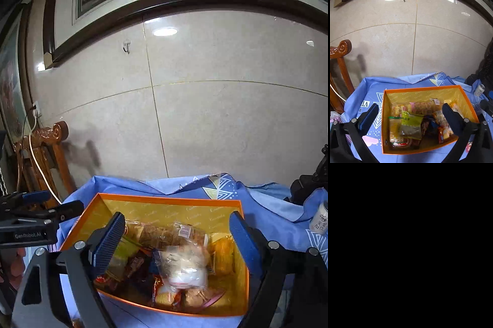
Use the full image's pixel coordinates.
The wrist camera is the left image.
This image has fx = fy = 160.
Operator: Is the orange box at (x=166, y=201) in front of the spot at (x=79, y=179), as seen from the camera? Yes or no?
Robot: yes
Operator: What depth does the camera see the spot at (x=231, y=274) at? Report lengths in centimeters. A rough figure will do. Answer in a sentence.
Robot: The estimated depth of the spot at (x=231, y=274) from the camera is 21 centimetres.
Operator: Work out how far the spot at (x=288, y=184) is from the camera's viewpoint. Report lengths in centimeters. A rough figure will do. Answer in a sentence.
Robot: The spot at (x=288, y=184) appears at a camera distance of 37 centimetres.
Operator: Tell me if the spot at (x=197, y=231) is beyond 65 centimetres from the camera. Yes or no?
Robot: no
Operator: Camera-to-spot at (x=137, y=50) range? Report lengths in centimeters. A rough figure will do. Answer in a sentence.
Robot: The distance between the lens and the spot at (x=137, y=50) is 33 centimetres.
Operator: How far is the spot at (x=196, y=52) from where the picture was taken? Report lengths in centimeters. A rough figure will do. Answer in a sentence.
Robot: The spot at (x=196, y=52) has a depth from the camera of 29 centimetres.
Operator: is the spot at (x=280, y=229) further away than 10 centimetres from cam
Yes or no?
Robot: yes
